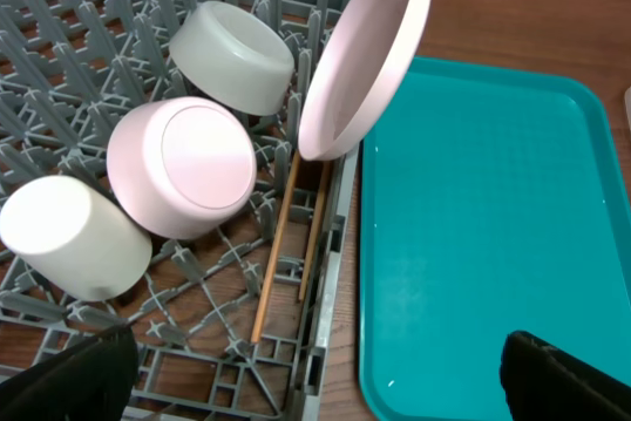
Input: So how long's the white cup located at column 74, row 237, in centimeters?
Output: Roughly 10.4 centimeters at its longest.
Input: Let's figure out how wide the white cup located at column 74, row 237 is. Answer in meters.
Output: Around 0.064 meters across.
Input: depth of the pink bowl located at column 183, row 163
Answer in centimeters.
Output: Roughly 27.7 centimeters from the viewpoint.
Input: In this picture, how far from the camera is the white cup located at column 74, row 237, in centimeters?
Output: 24.0 centimeters.
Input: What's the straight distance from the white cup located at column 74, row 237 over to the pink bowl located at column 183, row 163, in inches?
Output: About 3.3 inches, straight-line.
